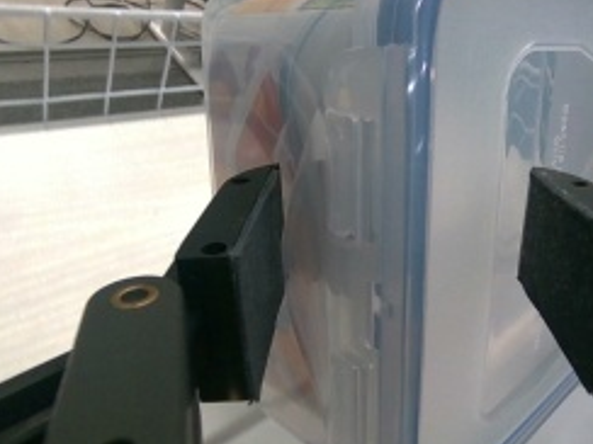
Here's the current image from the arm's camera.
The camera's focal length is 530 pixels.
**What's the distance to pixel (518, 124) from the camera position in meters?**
0.129 m

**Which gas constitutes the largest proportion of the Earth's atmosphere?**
Nitrogen

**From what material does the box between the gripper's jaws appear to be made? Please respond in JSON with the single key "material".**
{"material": "plastic"}

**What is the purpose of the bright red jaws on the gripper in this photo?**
The jaws are black, not red.

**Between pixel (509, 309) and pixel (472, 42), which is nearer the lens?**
pixel (472, 42)

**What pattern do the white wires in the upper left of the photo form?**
A grid of rectangles

